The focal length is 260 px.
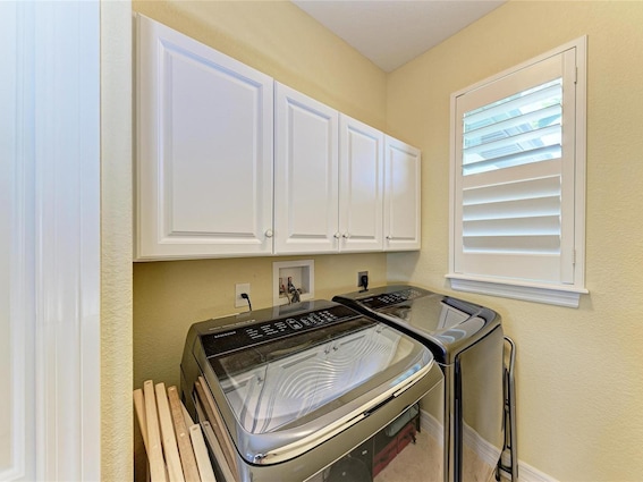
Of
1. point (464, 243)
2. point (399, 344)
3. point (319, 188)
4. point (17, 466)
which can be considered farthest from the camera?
point (464, 243)

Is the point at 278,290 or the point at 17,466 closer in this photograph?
the point at 17,466

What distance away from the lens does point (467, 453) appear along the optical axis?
995 millimetres

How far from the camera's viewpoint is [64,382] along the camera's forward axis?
525mm

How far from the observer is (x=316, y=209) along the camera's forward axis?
4.07ft

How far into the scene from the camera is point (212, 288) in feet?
4.02

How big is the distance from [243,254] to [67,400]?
23.1 inches

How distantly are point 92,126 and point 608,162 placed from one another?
1.84 m

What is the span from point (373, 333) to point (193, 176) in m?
0.92

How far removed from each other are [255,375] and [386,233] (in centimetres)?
111

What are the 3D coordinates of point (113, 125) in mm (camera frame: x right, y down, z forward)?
(-459, -258, 603)

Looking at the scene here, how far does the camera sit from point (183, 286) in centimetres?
115

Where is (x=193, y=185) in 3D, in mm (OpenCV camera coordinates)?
(-424, -186, 893)

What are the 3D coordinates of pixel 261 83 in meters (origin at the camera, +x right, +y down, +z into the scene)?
(-0.23, -0.62, 1.04)

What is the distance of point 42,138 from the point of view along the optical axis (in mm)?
517

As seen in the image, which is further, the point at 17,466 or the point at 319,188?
the point at 319,188

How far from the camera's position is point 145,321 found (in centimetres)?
105

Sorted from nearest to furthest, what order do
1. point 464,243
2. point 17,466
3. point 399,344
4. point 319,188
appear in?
1. point 17,466
2. point 399,344
3. point 319,188
4. point 464,243

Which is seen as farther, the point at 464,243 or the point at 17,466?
the point at 464,243

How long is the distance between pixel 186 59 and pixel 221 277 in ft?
2.81

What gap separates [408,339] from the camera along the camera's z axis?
1038 millimetres

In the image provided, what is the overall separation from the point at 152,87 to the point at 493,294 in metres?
1.84

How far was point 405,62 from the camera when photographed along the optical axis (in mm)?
1945
